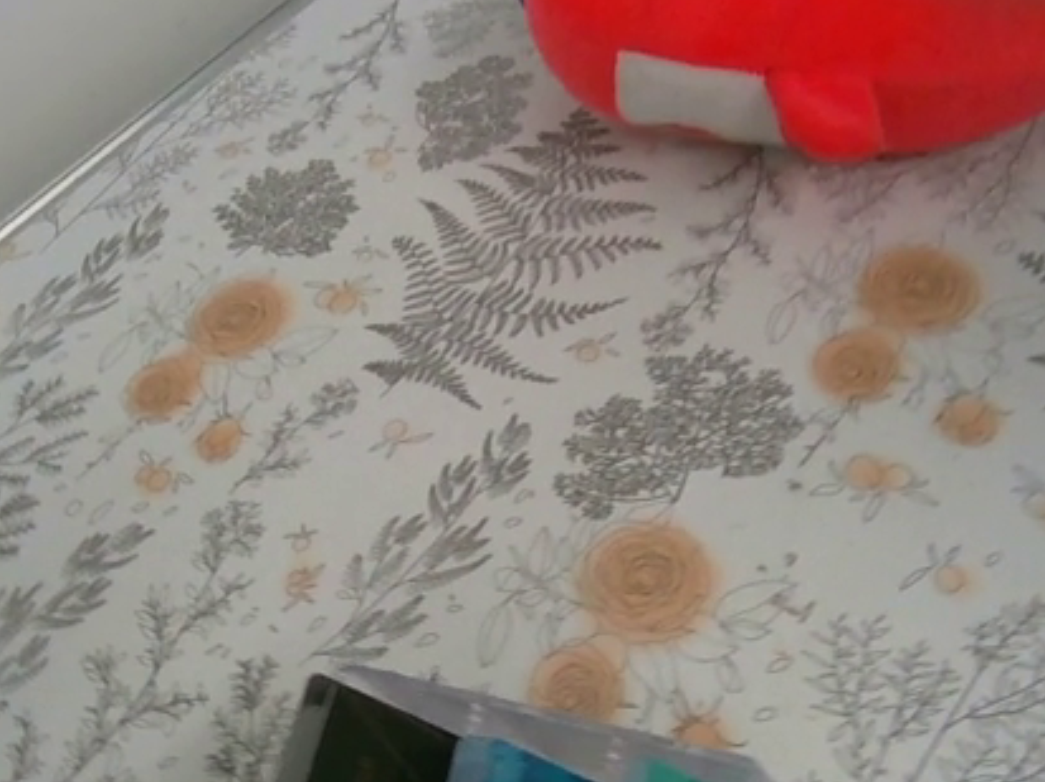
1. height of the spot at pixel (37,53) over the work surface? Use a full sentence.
Measured up from the work surface, the spot at pixel (37,53) is at 2.3 centimeters.
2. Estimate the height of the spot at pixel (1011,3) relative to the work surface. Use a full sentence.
Relative to the work surface, the height of the spot at pixel (1011,3) is 5.6 centimeters.
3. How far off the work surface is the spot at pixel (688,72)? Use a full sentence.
Measured up from the work surface, the spot at pixel (688,72) is at 5.6 centimeters.
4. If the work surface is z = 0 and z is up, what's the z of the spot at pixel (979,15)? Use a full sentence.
Relative to the work surface, the height of the spot at pixel (979,15) is 5.7 centimeters.
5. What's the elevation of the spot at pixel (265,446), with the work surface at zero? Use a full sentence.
Relative to the work surface, the height of the spot at pixel (265,446) is 0.0 centimeters.
